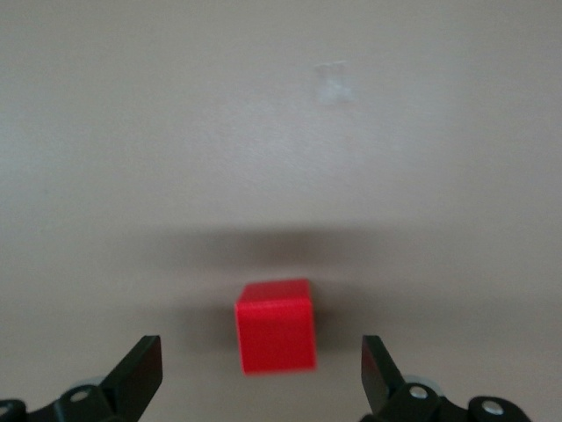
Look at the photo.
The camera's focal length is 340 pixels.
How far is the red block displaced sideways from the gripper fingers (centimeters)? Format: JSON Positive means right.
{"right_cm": 0.4}
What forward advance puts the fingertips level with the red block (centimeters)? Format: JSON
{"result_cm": 4.8}
